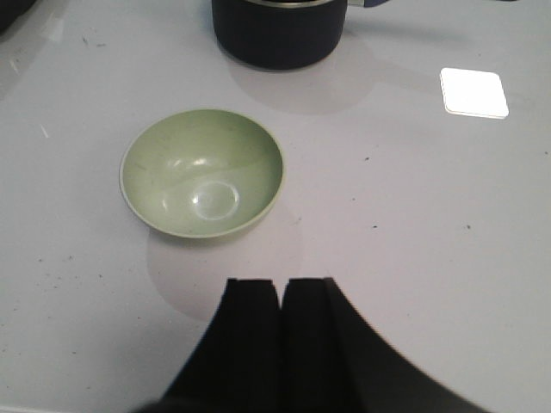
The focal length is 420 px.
What's the depth of the point at [325, 181] in this frame? Tell me briefly.
=> 423 millimeters from the camera.
What's the depth of the point at [453, 196] in this frame? Tell me briefly.
=> 422 millimeters from the camera.
What's the depth of the point at [406, 312] in this frame? Tell me briefly.
=> 353 millimeters from the camera.
